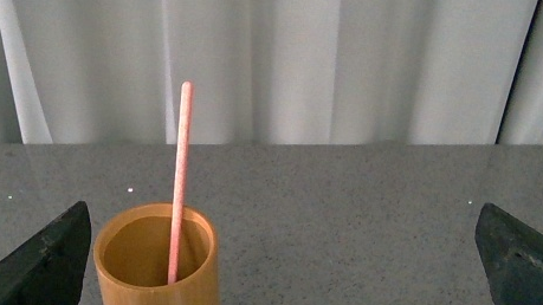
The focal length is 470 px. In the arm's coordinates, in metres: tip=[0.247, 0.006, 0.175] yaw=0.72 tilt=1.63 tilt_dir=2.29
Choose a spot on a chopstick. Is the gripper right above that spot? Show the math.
Chopstick: pixel (178, 176)
Going straight down, the gripper lands: below the picture
Gap right in the picture ≈ -0.050 m
Gap up in the picture ≈ 0.187 m
Picture right, in the arm's axes = (cos(yaw), sin(yaw)) = (cos(0.72), sin(0.72)) = (0.752, 0.659)
Picture up, in the arm's axes = (-sin(yaw), cos(yaw)) = (-0.659, 0.752)
Move = gap right × picture right + gap up × picture up = -0.050 × (0.752, 0.659) + 0.187 × (-0.659, 0.752) = (-0.161, 0.108) m
Goal = tip + move = (0.247, 0.006) + (-0.161, 0.108) = (0.086, 0.114) m
Length of the move = √((-0.161)² + 0.108²) = 0.194 m
Lined up (within 0.02 m)? 0.194 ≥ 0.02, so no
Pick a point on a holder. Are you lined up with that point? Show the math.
Holder: pixel (157, 299)
Going straight down, the gripper lands: below the picture
Gap right in the picture ≈ -0.057 m
Gap up in the picture ≈ 0.118 m
Picture right, in the arm's axes = (cos(yaw), sin(yaw)) = (cos(0.72), sin(0.72)) = (0.752, 0.659)
Picture up, in the arm's axes = (-sin(yaw), cos(yaw)) = (-0.659, 0.752)
Move = gap right × picture right + gap up × picture up = -0.057 × (0.752, 0.659) + 0.118 × (-0.659, 0.752) = (-0.121, 0.051) m
Goal = tip + move = (0.247, 0.006) + (-0.121, 0.051) = (0.126, 0.057) m
Length of the move = √((-0.121)² + 0.051²) = 0.131 m
Lined up (within 0.02 m)? 0.131 ≥ 0.02, so no
